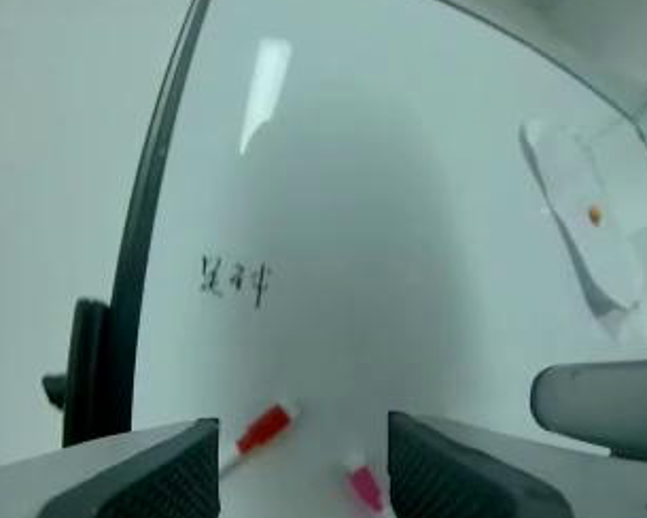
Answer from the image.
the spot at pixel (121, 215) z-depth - 201 mm.
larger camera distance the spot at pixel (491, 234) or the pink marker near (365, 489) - The spot at pixel (491, 234).
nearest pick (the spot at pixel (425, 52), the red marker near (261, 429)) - The red marker near (261, 429).
